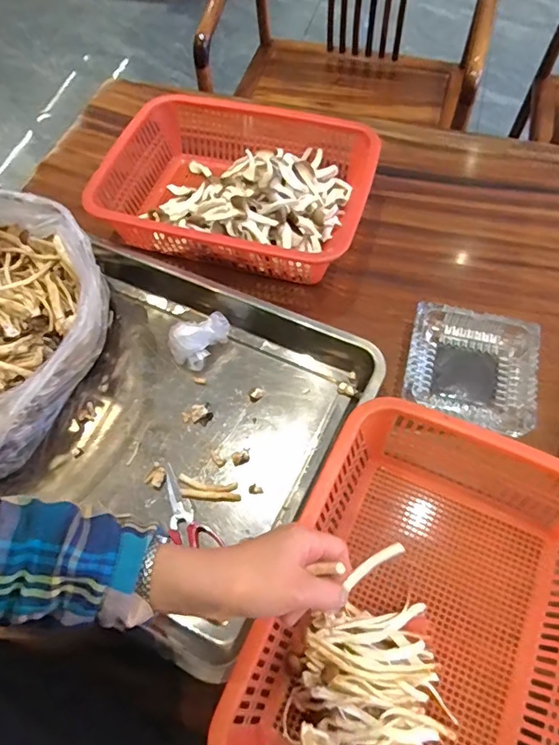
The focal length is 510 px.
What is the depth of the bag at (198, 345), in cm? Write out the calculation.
Opposite edges: (168, 341), (227, 341)
True size ≈ 7.6 cm
Size in pixels = 227 - 168 = 59 px
Depth = focal length × true size / size in pixels = 510 × 7.6 / 59 = 65.7 cm
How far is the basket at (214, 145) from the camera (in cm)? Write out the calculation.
Opposite edges: (105, 155), (364, 210)
True size ≈ 39.3 cm
Size in pixels = √((364 - 105)² + (210 - 155)²) = 265 px
Depth = focal length × true size / size in pixels = 510 × 39.3 / 265 = 75.6 cm
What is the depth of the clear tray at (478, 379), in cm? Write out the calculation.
Opposite edges: (407, 357), (538, 384)
True size ≈ 16.4 cm
Size in pixels = √((538 - 407)² + (384 - 357)²) = 134 px
Depth = focal length × true size / size in pixels = 510 × 16.4 / 134 = 62.4 cm
